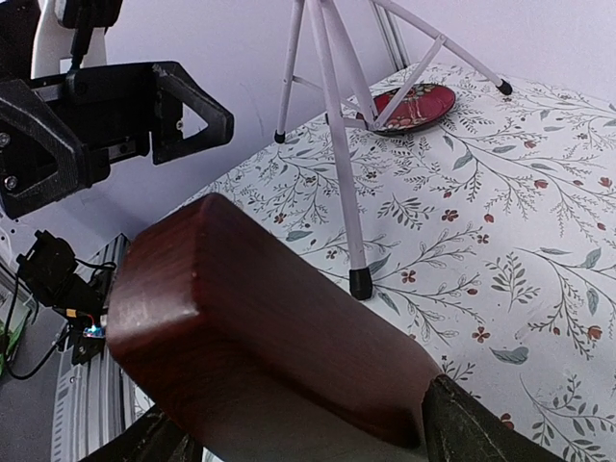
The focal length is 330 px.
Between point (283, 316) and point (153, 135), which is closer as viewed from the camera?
point (283, 316)

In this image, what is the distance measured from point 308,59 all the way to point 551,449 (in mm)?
698

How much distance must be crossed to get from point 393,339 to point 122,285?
0.105m

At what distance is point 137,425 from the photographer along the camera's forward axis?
0.063 meters

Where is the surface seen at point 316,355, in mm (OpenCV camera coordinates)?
(1, 27, 67)

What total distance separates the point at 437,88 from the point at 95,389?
2.150 feet

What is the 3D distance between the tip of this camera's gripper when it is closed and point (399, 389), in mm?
28

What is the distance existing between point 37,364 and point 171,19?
26.04 inches

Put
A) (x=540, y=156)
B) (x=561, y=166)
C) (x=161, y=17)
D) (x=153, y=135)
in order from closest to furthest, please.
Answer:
(x=153, y=135) < (x=561, y=166) < (x=540, y=156) < (x=161, y=17)

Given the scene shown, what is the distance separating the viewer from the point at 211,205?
6.7 cm

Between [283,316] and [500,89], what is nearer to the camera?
[283,316]

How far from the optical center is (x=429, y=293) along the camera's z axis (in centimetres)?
25.0

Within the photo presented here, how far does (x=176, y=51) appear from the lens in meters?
0.506

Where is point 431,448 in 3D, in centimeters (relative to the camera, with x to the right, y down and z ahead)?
(3.9, 6.9, 8.3)

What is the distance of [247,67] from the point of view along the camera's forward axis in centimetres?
57.5

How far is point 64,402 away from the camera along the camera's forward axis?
12.44 inches

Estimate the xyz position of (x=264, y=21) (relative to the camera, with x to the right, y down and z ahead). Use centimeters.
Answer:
(-8.7, -39.8, 54.0)

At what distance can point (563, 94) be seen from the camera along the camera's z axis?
1.154ft

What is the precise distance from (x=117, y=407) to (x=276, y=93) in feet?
1.967

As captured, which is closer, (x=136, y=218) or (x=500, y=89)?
(x=500, y=89)

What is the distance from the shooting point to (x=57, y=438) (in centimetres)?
27.3

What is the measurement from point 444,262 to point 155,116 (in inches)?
9.73

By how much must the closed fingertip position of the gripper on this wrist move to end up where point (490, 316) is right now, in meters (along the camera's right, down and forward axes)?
(0.132, 0.012, 0.118)

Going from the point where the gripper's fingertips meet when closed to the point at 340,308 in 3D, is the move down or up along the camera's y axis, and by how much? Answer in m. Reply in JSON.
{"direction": "up", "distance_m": 0.028}

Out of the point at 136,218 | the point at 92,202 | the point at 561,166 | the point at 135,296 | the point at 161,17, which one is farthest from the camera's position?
the point at 136,218

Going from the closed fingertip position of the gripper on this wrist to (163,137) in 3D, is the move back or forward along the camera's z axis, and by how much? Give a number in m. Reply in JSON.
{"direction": "forward", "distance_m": 0.090}

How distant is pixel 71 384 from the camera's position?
0.338 meters
